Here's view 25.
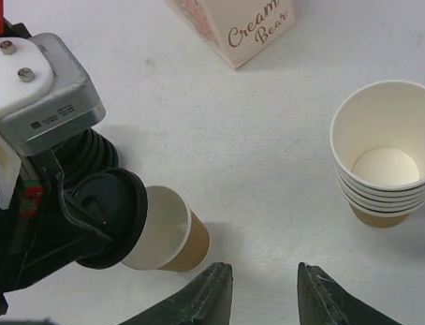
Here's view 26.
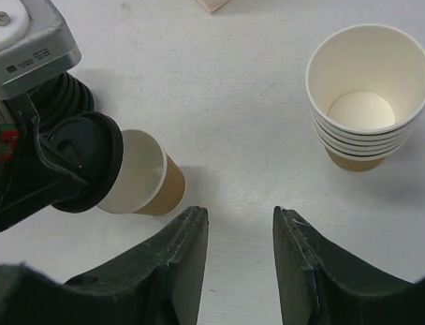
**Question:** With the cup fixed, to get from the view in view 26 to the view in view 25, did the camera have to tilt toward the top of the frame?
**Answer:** yes

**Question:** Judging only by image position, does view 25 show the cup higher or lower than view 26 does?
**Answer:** lower

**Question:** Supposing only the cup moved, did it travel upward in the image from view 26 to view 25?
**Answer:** no

